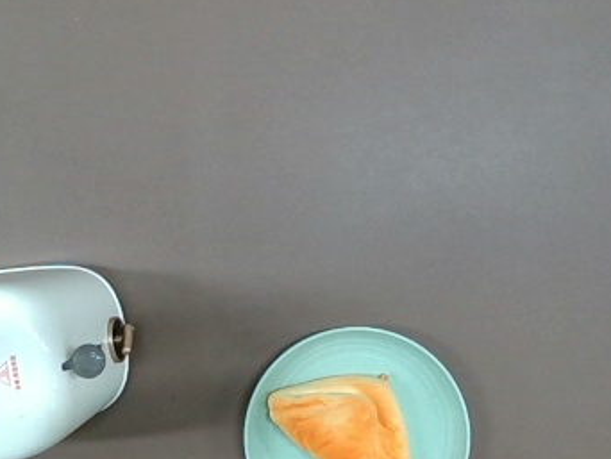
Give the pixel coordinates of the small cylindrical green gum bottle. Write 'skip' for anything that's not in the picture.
skip
Point to the pastry. Write 'skip' for anything that's not in the picture.
<342, 434>
distance camera the spot at pixel <90, 308>
(Unit: centimetres) A rough figure will do. Don't use digits.
Fifty-six centimetres.
how far apart the spot at pixel <402, 438> and the spot at pixel <161, 356>
(Unit: centimetres) A rough figure will do. Don't use digits.
Twenty-three centimetres.
